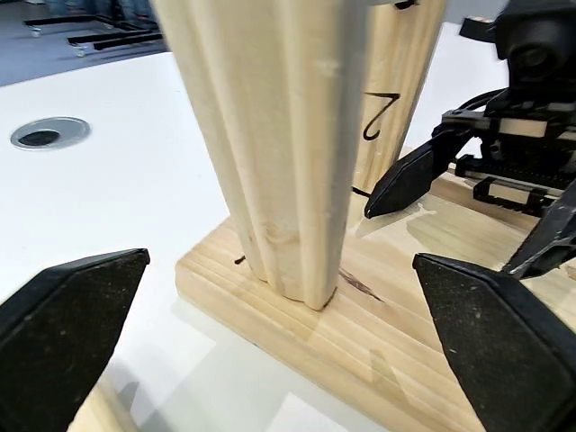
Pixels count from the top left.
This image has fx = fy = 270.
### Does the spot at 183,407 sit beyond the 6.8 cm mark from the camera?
yes

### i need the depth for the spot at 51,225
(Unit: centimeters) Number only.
16.7

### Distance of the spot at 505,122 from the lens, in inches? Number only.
5.9

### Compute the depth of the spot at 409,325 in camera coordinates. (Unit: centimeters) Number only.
11.6

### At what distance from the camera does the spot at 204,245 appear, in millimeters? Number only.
137

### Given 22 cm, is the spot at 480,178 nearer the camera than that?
yes

